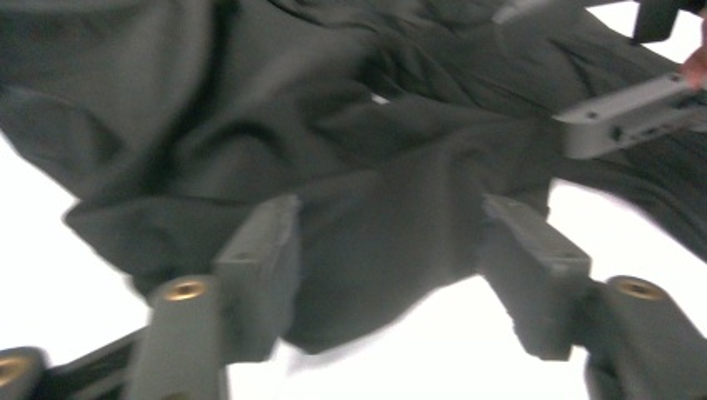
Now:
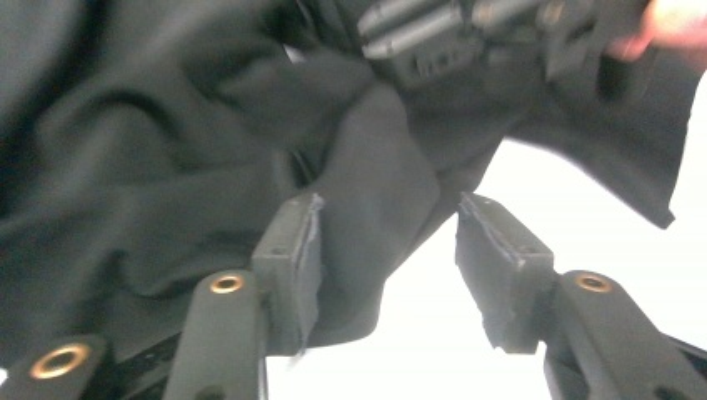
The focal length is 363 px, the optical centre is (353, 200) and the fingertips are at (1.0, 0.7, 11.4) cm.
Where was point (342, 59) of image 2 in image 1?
[422, 101]
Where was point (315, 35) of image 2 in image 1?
[398, 82]
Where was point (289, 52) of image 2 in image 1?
[376, 93]
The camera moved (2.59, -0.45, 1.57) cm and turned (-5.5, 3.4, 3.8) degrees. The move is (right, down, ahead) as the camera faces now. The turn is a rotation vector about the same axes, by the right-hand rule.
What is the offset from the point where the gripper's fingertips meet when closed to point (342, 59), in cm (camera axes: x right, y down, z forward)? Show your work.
In image 1: (422, 101)
Lens distortion: small
Without the rotation = (422, 101) rotated by (5.5, -3.4, -3.8) degrees = (394, 60)
Shift in x = 394 - 342 = 52 px
Pixels from centre = 394 - 353 = 41 px
Depth = (focal length × move right - pixels from centre × move ahead) / shift = (363 × 2.59 - 41 × 1.57) / 52 = (940.17 - 64.37) / 52 = 875.8 / 52 = 16.8 cm
Right of the camera = (x - centre x) × depth / focal length = (342 - 353) × 16.8 / 363 = -0.5 cm
Down from the camera = (y - centre y) × depth / focal length = (59 - 200) × 16.8 / 363 = -6.5 cm
From the fingertips = (right, down, depth) - fingertips = (-0.5, -6.5, 16.8) - (1.0, 0.7, 11.4) = (-1.5, -7.2, 5.4) cm
Between the fingers? no
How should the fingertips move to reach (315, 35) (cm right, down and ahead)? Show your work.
In image 1: (398, 82)
Lens distortion: small
Without the rotation = (398, 82) rotated by (5.5, -3.4, -3.8) degrees = (368, 41)
Shift in x = 368 - 315 = 53 px
Pixels from centre = 368 - 353 = 15 px
Depth = (focal length × move right - pixels from centre × move ahead) / shift = (363 × 2.59 - 15 × 1.57) / 53 = (940.17 - 23.55) / 53 = 916.62 / 53 = 17.3 cm
Right of the camera = (x - centre x) × depth / focal length = (315 - 353) × 17.3 / 363 = -1.8 cm
Down from the camera = (y - centre y) × depth / focal length = (35 - 200) × 17.3 / 363 = -7.9 cm
From the fingertips = (right, down, depth) - fingertips = (-1.8, -7.9, 17.3) - (1.0, 0.7, 11.4) = (-2.8, -8.6, 5.9) cm
Between the fingers? no
